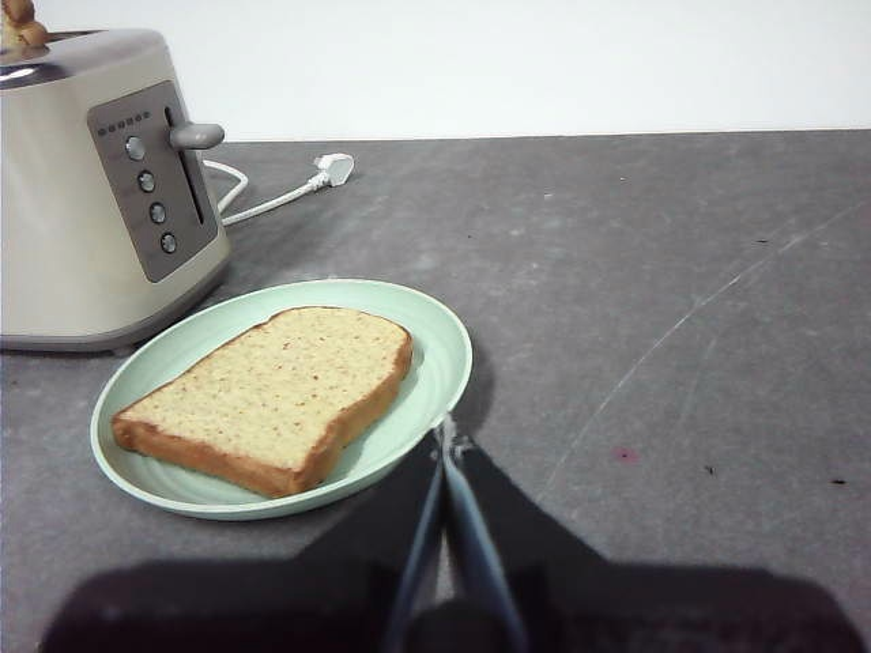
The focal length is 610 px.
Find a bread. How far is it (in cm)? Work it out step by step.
Location: (264, 414)
Opposite edges: (188, 467), (402, 329)
Size in pixels = √((402 − 188)² + (467 − 329)²) = 255 px
Physical size ≈ 13.3 cm
Distance = focal length × physical size ÷ size in pixels = 610 × 13.3 ÷ 255 = 31.8 cm
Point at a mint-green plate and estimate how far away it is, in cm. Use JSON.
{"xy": [437, 380], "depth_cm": 34.4}
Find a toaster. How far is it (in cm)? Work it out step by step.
Location: (116, 244)
Opposite edges: (114, 30), (114, 348)
Size in pixels = 348 − 30 = 318 px
Physical size ≈ 19.7 cm
Distance = focal length × physical size ÷ size in pixels = 610 × 19.7 ÷ 318 = 37.8 cm
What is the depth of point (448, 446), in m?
0.12
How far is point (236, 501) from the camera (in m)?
0.28
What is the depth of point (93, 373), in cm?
39.0
